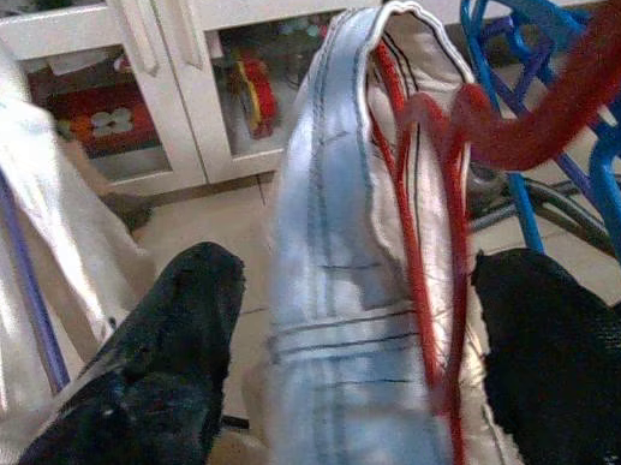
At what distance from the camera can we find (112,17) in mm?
691

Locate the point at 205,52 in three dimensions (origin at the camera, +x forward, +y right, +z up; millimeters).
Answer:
(752, -161, 278)

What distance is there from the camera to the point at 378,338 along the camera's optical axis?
0.374 ft

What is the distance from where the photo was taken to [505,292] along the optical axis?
8.8cm

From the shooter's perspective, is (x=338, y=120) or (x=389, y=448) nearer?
(x=389, y=448)

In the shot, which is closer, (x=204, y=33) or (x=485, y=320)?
(x=485, y=320)

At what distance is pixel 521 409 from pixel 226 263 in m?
0.059

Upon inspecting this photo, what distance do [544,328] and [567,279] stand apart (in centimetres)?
1.1

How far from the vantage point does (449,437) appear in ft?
0.337

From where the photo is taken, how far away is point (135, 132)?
38.71 inches

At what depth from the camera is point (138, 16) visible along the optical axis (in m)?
0.684

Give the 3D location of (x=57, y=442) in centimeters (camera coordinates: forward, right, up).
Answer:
(5.8, -3.0, -2.5)

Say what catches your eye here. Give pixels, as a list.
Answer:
- red hanger [446,189]

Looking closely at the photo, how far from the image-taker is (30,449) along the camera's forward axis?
0.194 feet

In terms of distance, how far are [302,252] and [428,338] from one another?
1.57 inches

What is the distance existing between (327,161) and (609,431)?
4.00 inches

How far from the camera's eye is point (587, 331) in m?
0.068

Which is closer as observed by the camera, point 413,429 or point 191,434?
point 191,434
